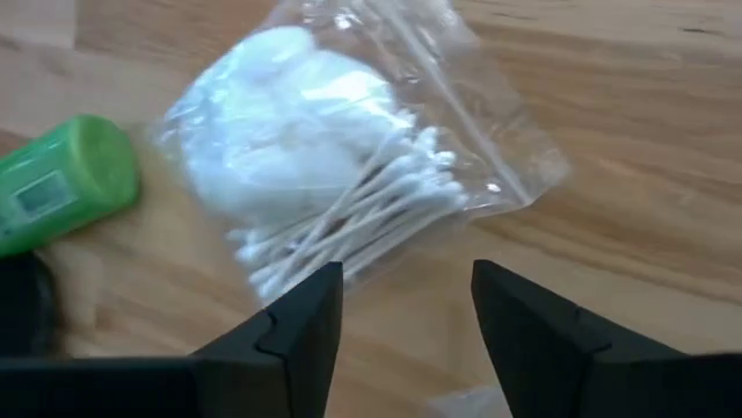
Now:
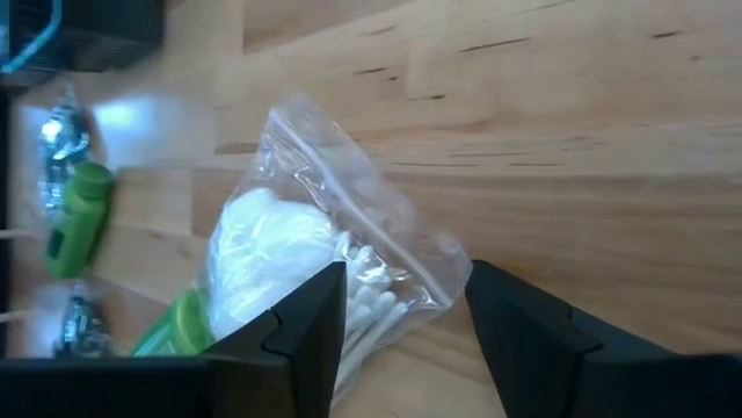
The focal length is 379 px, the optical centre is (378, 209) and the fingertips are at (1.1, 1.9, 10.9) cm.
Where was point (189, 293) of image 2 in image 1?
[83, 119]
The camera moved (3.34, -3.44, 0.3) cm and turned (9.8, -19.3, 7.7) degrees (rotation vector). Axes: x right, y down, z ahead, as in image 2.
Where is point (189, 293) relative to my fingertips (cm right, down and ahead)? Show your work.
In image 1: (83, 119)
Lens distortion: small
With the camera's turn undone = (83, 119) rotated by (-9.8, 19.3, -7.7) degrees = (250, 220)
Parallax in y = 220 - 293 = -73 px
Pixels from centre = 220 - 209 = 11 px
Depth = (focal length × move down - pixels from centre × move ahead) / parallax = (379 × (-3.44) - 11 × 0.3) / (-73) = (-1303.76 - 3.3) / (-73) = -1307.06 / (-73) = 17.9 cm
Right of the camera = (x - centre x) × depth / focal length = (189 - 378) × 17.9 / 379 = -8.9 cm
Down from the camera = (y - centre y) × depth / focal length = (293 - 209) × 17.9 / 379 = 4.0 cm
From the fingertips = (right, down, depth) - fingertips = (-8.9, 4.0, 17.9) - (1.1, 1.9, 10.9) = (-10.0, 2.1, 7.0) cm
Between the fingers? no
